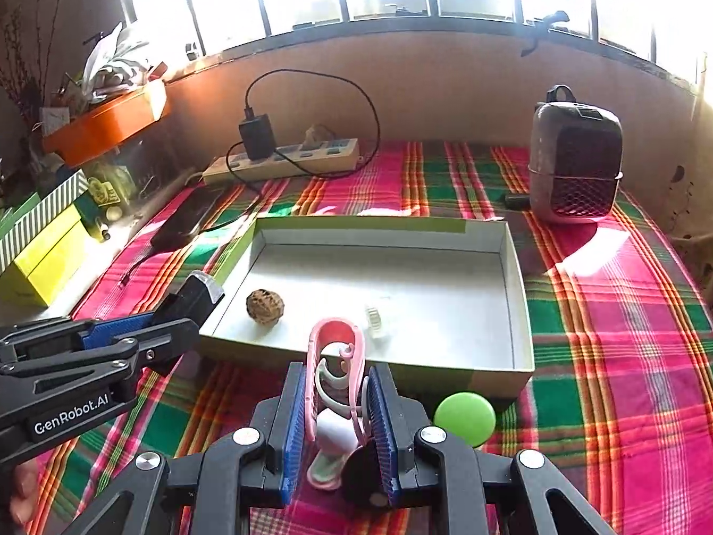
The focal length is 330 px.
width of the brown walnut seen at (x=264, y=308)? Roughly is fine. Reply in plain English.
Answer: Best guess: 30 millimetres.
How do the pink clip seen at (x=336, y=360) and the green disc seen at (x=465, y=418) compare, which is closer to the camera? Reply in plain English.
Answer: Should be the pink clip.
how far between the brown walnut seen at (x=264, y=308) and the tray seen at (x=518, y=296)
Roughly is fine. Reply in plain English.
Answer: Just about 187 millimetres.
